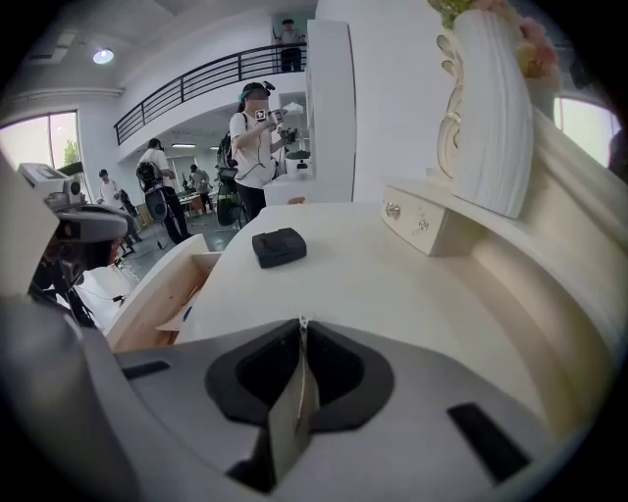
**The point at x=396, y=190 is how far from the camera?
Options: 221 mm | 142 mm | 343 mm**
221 mm

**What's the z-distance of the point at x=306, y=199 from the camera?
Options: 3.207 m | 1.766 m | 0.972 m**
0.972 m

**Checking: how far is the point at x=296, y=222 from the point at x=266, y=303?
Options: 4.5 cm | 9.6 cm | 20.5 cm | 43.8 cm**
20.5 cm

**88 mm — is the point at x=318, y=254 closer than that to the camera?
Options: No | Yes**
No

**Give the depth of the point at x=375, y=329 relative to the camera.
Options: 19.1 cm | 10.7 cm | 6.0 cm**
10.7 cm

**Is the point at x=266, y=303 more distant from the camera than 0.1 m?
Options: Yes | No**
Yes

